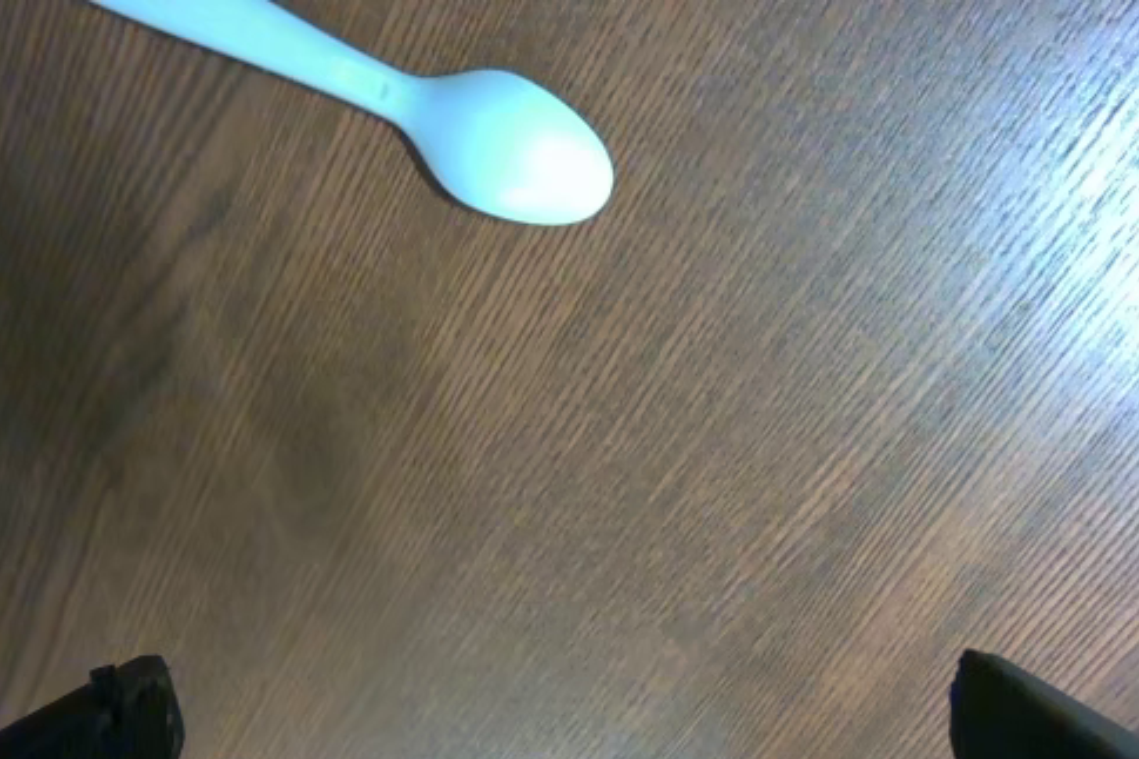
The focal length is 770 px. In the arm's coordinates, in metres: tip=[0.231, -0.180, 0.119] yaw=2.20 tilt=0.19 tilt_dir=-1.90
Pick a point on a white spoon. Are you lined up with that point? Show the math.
White spoon: pixel (513, 151)
Where the gripper would land: (597, 423)
Error right in the picture ≈ -0.023 m
Error up in the picture ≈ 0.072 m
Picture right, in the arm's axes = (cos(yaw), sin(yaw)) = (cos(2.20), sin(2.20)) = (-0.589, 0.808)
Picture up, in the arm's axes = (-sin(yaw), cos(yaw)) = (-0.808, -0.589)
Move = error right × picture right + error up × picture up = -0.023 × (-0.589, 0.808) + 0.072 × (-0.808, -0.589) = (-0.045, -0.061) m
New position = tip + move = (0.231, -0.180) + (-0.045, -0.061) = (0.186, -0.241) m
Distance to move = √((-0.045)² + (-0.061)²) = 0.076 m
Lined up (within 0.02 m)? 0.076 ≥ 0.02, so no
